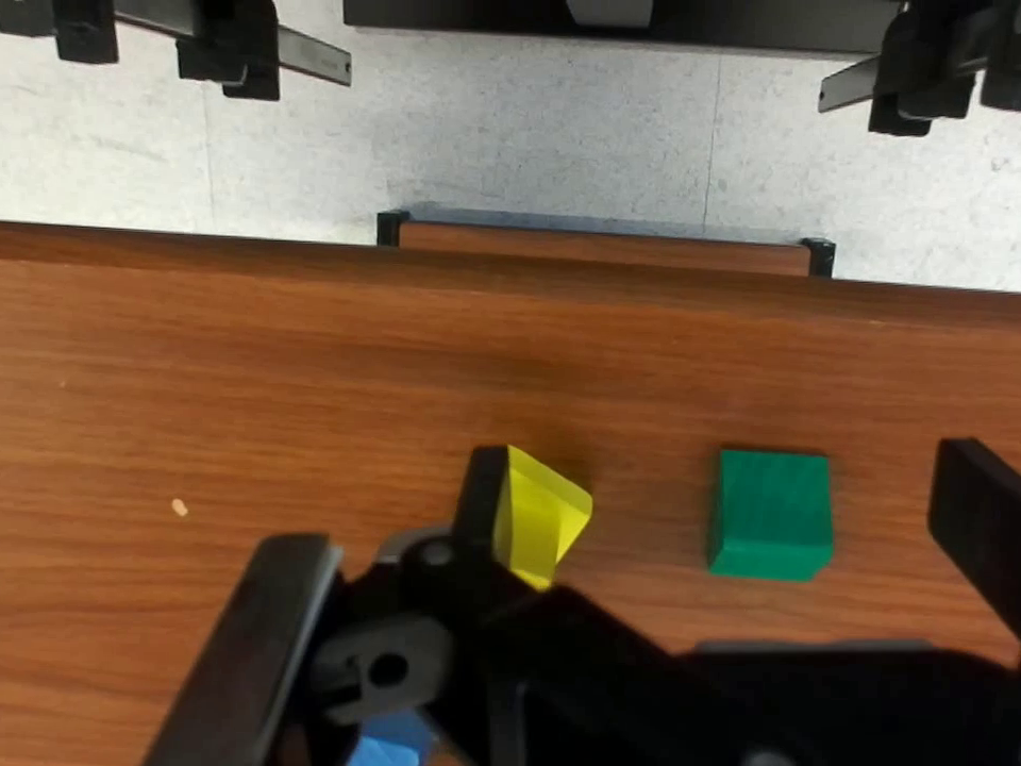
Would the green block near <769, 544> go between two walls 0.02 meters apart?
No

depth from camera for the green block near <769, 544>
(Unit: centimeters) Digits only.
20.1

